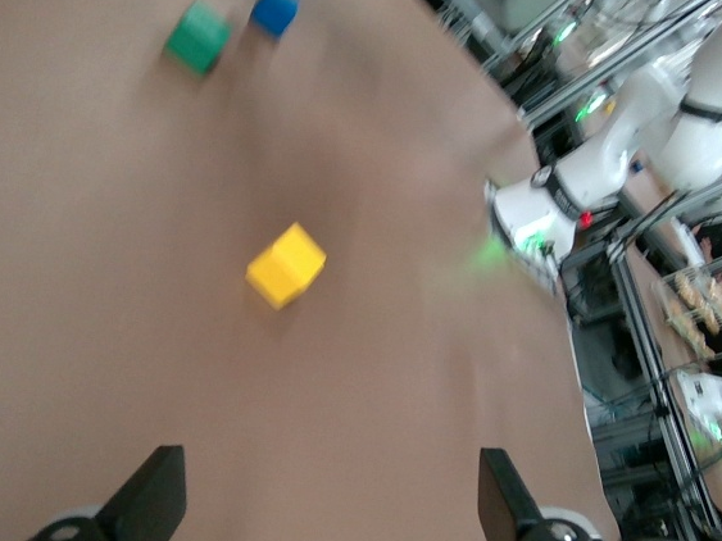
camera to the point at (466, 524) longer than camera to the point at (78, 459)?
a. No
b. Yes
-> b.
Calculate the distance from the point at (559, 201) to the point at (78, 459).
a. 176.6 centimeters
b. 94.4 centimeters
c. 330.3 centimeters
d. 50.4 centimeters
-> b.
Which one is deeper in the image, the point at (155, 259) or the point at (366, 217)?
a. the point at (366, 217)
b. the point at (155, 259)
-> a.
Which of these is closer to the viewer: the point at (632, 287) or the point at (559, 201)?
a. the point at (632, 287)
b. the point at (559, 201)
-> b.
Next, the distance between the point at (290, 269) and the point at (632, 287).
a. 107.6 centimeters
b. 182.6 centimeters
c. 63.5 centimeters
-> a.
